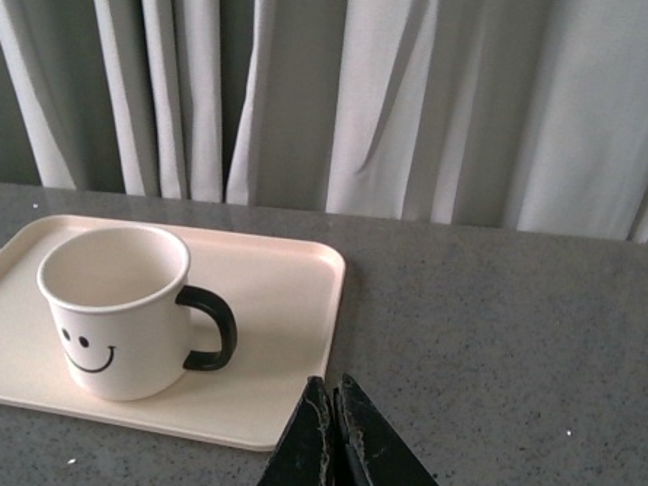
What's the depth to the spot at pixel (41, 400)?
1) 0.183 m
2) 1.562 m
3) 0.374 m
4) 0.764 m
3)
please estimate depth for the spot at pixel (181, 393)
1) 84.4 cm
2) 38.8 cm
2)
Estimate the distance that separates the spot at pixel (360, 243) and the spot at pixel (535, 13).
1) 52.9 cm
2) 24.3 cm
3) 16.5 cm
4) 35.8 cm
2)
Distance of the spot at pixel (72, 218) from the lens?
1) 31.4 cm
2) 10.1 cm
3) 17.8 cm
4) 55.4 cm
4)
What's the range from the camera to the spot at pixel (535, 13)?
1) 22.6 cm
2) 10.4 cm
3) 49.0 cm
3)
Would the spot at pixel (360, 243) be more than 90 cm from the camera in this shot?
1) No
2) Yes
1)
